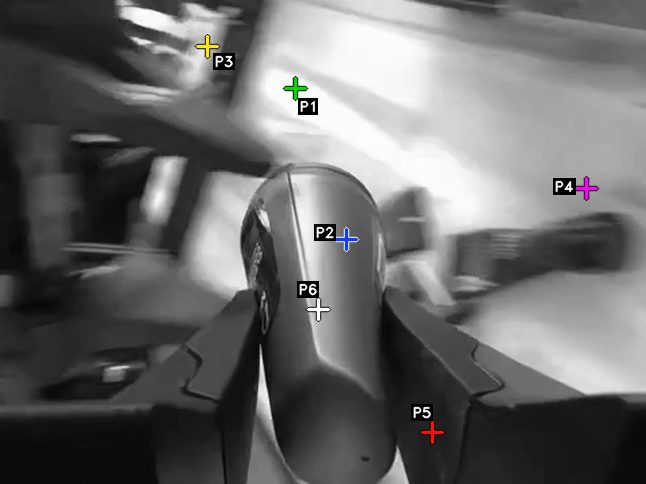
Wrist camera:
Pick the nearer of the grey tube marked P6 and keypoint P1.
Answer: The grey tube marked P6.
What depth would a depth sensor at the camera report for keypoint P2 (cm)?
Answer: ~9.8 centimeters.
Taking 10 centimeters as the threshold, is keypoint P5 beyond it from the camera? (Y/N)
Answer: N.
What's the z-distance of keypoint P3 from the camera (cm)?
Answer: ~56.6 centimeters.
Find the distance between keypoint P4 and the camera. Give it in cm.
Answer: ~24.3 centimeters.
